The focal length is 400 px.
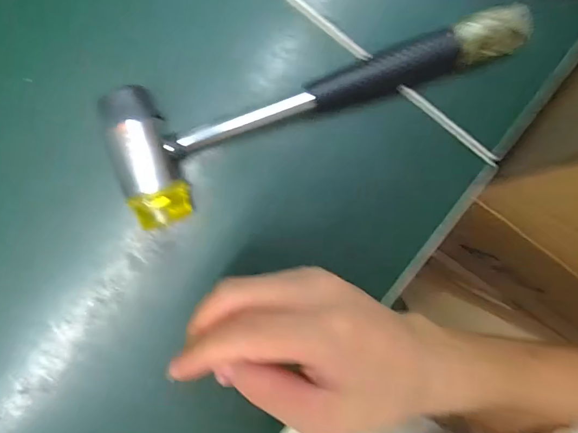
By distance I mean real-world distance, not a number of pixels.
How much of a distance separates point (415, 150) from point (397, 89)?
41mm

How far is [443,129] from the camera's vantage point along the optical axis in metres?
0.268

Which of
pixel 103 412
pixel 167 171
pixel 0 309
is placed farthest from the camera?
pixel 103 412

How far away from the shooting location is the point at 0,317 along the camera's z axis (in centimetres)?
47.4

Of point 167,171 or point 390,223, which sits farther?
point 390,223

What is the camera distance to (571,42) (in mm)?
280

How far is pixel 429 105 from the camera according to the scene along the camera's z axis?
0.859 ft

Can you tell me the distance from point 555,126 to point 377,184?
4.45 inches

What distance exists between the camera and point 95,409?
58.1cm

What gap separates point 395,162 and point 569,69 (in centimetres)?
12.2

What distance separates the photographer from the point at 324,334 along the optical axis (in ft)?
0.586

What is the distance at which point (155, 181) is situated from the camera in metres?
0.216

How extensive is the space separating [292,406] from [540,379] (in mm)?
194

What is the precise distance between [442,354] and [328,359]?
90mm

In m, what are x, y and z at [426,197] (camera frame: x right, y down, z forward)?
(0.086, -0.013, 0.275)

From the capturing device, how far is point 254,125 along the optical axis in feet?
0.770

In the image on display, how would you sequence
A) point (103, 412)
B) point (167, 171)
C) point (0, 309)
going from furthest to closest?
point (103, 412), point (0, 309), point (167, 171)

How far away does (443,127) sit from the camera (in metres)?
0.265

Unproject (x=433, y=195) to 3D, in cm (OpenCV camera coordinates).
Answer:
(9.1, -1.4, 27.5)

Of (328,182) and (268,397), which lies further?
(328,182)

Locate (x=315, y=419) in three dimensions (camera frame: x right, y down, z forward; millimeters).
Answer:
(11, 97, 198)

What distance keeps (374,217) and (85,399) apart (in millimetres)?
550

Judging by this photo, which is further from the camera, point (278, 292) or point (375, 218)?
point (375, 218)
